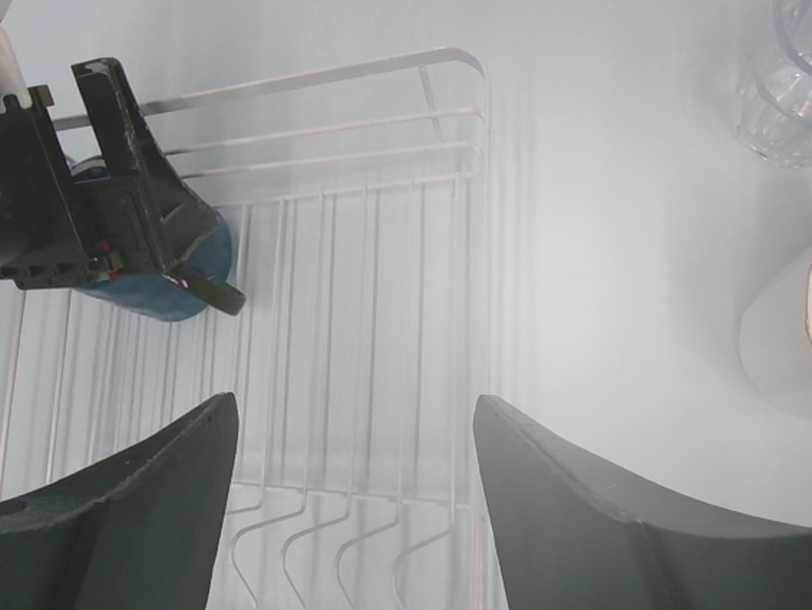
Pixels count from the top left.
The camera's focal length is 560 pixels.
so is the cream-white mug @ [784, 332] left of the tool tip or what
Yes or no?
no
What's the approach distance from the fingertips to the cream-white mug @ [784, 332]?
I'd say 60 millimetres.
